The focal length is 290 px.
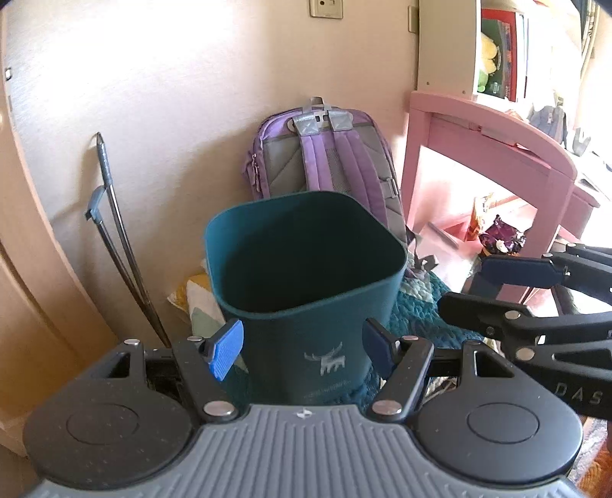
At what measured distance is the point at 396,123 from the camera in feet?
2.37

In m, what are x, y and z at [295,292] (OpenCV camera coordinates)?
(-0.013, 0.070, 0.540)

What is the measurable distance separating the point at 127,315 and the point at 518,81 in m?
1.30

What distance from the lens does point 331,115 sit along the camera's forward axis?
0.57 m

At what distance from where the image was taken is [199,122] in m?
0.53

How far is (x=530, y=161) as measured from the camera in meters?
0.42

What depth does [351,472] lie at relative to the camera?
41 mm

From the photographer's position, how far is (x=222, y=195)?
0.65 meters

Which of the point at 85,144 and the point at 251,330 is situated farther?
the point at 85,144

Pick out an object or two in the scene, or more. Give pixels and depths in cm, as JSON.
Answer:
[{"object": "teal quilted mat", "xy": [416, 307], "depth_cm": 61.1}, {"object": "teal bin", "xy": [324, 318], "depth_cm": 27.2}, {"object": "pink desk", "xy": [477, 126], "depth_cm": 53.1}, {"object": "purple backpack", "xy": [324, 161], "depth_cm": 56.3}]

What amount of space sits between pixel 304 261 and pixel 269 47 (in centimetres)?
45.9

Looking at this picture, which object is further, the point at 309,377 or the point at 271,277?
the point at 271,277

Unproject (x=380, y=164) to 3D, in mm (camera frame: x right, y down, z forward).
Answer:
(177, -207, 608)

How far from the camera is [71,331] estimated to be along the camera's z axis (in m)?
0.51

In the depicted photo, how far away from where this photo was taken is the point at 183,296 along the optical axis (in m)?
0.71

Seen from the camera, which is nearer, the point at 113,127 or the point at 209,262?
the point at 209,262

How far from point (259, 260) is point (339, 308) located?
0.773ft

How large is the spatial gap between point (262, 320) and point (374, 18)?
732 millimetres
